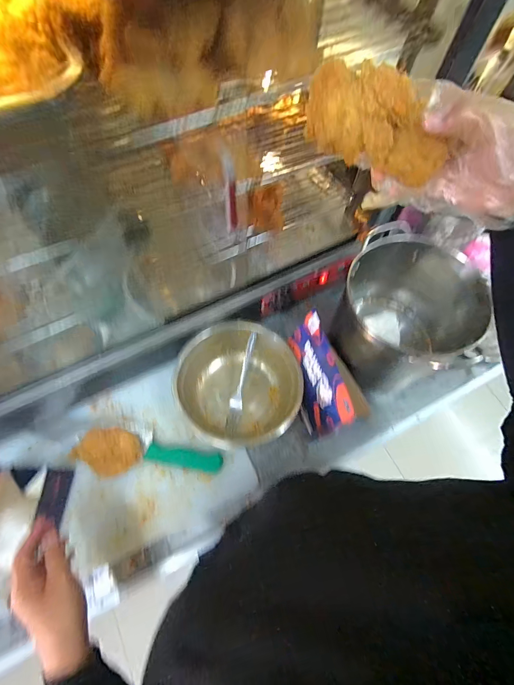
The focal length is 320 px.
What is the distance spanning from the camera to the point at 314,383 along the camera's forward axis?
518 mm

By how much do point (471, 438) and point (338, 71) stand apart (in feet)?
1.629

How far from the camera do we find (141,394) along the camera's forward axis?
1.949ft

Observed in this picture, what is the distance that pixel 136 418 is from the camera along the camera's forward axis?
57.0cm

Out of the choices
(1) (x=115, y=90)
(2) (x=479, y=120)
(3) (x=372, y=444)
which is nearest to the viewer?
(2) (x=479, y=120)

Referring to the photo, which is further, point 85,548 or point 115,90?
point 85,548

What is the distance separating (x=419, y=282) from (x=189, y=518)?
0.571 meters

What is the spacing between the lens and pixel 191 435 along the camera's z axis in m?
0.560

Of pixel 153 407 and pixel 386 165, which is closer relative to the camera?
pixel 386 165

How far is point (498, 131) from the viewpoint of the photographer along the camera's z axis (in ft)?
0.723

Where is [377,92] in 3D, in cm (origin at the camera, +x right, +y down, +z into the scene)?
(8.9, -18.4, 23.8)

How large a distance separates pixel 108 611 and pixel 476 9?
845 mm

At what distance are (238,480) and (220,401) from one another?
13.8cm

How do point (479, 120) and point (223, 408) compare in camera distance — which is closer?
point (479, 120)

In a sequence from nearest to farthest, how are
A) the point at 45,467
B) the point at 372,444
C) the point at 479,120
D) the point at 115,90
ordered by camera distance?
the point at 479,120 → the point at 115,90 → the point at 45,467 → the point at 372,444

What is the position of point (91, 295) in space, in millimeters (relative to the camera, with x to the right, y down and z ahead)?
(-296, -84, 577)

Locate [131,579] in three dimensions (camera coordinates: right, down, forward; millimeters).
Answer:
(-188, 356, 484)

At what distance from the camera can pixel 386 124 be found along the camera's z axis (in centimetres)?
24.8

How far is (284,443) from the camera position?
1.853 feet

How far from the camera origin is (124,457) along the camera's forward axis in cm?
52.1

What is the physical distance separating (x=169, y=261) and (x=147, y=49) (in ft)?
1.284

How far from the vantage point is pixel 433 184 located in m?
0.294

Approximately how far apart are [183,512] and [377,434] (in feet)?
1.163
